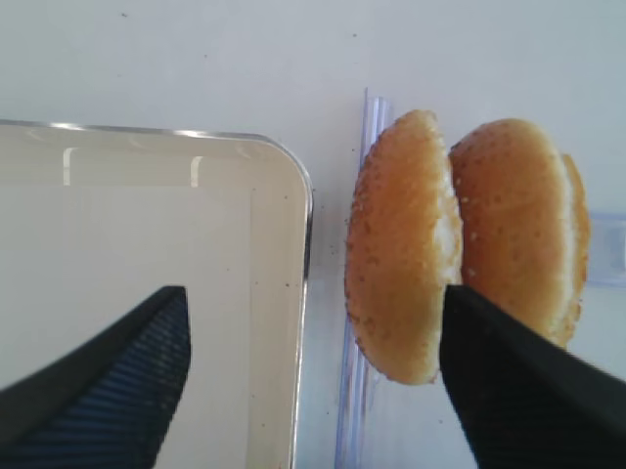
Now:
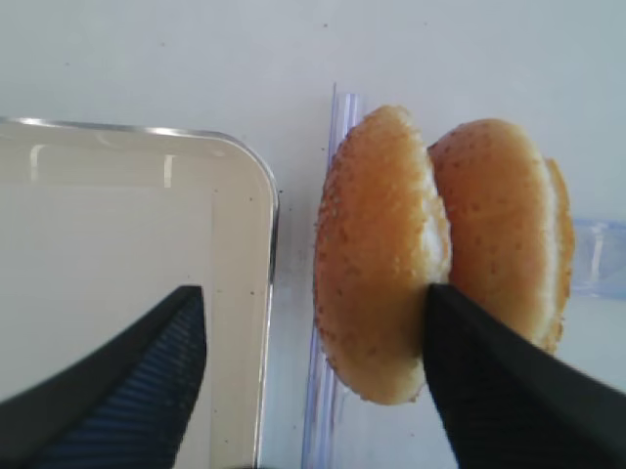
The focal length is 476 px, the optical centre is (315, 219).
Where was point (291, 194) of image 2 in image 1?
[324, 193]
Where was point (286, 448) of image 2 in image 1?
[320, 432]
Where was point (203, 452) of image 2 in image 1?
[243, 435]
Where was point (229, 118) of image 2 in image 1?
[265, 123]
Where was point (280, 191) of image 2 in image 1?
[313, 190]
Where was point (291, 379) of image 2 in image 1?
[325, 367]
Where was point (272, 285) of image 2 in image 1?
[306, 277]
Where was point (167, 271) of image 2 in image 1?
[209, 265]
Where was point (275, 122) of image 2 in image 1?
[308, 125]
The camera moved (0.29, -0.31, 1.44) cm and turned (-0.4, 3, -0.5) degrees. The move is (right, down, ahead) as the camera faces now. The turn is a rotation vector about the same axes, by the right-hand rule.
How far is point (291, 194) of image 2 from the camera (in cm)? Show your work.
Match in image 1: (324, 193)
Lens distortion: small
Corrected for the turn = (324, 193) rotated by (0.4, -3, 0.5) degrees = (299, 190)
Parallax in x = 299 - 291 = 8 px, too small to triangulate
Depth: about 21.7 cm
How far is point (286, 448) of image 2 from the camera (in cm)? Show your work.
Match in image 1: (320, 432)
Lens distortion: small
Corrected for the turn = (320, 432) rotated by (0.4, -3, 0.5) degrees = (293, 428)
Parallax in y = 428 - 448 = -20 px
Pixels from centre = 428 - 219 = 209 px
Depth = (focal length * move down - pixels from centre * move ahead) / parallax = (476 * (-0.31) - 209 * 1.44) / (-20) = (-147.56 - 300.96) / (-20) = -448.52 / (-20) = 22.4 cm
